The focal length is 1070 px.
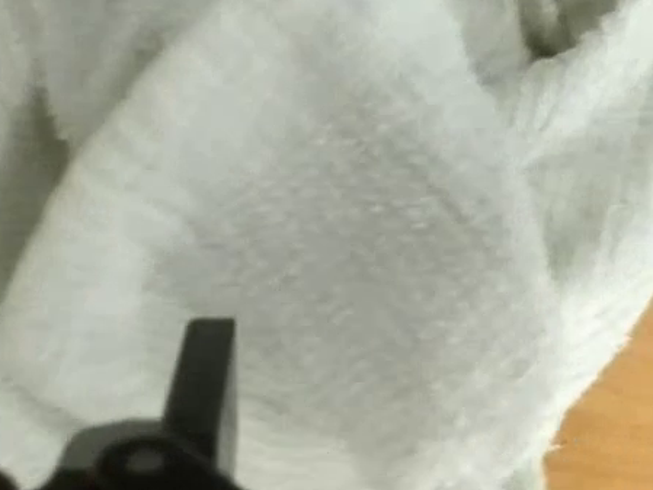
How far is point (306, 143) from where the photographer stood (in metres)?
0.208

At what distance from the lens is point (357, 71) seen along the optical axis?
20.5cm

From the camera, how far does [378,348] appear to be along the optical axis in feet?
0.708

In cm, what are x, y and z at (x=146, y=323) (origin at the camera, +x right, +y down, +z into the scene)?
(-3.6, 1.6, 21.4)

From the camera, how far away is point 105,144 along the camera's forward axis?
0.662ft

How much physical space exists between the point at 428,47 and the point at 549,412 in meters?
0.080

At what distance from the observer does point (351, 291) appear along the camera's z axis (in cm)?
21.4

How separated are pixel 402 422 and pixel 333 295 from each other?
2.9 cm

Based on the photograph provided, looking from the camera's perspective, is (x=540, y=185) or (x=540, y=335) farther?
(x=540, y=185)

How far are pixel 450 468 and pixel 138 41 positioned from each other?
0.106 m

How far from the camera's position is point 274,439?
8.80 inches

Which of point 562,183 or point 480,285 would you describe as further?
point 562,183

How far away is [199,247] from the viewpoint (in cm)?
21.1

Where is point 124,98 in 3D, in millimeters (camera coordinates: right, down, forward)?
(-39, -28, 205)

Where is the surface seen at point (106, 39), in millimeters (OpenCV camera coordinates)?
(-43, -40, 208)

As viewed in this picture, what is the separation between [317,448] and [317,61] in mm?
80

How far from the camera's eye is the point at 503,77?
0.820 ft

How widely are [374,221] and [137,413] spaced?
0.206 ft

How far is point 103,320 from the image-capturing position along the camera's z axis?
211mm

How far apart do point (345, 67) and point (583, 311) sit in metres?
0.093

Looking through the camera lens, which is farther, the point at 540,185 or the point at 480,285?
the point at 540,185
